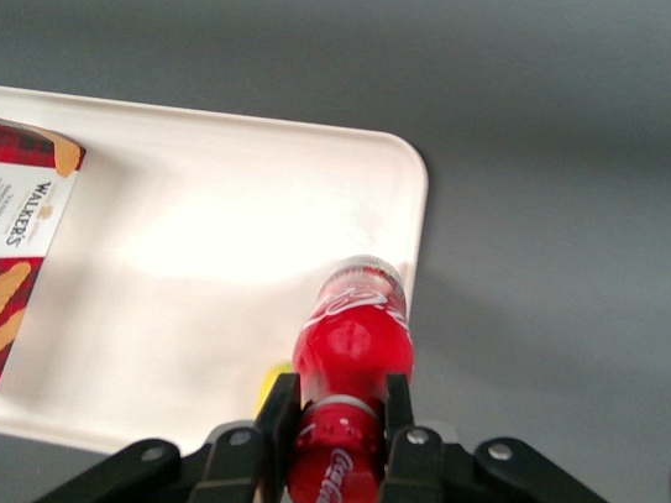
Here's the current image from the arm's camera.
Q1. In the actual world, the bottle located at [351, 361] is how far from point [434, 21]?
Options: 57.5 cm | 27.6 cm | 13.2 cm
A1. 27.6 cm

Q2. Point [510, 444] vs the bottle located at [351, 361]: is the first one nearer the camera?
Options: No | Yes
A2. Yes

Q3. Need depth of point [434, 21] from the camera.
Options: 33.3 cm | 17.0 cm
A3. 33.3 cm

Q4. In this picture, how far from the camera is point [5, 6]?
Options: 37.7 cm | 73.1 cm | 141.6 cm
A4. 37.7 cm

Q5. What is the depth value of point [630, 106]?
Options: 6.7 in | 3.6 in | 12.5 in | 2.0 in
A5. 12.5 in

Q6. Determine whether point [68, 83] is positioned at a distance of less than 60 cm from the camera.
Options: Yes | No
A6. Yes

